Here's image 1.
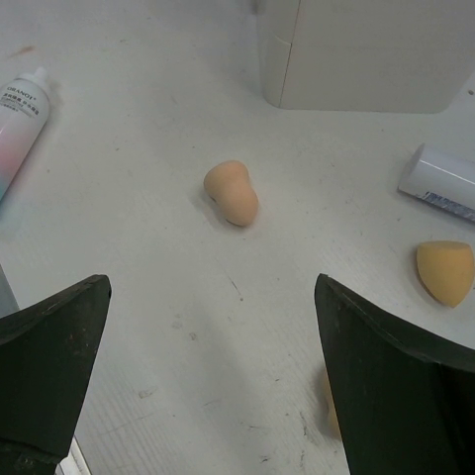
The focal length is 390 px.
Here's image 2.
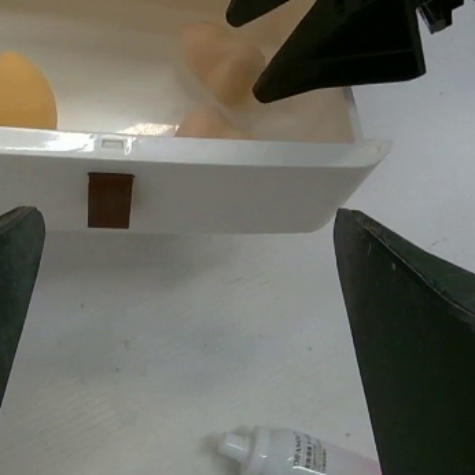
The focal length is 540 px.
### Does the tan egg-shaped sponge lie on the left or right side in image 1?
right

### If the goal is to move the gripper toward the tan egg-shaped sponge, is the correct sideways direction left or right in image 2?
left

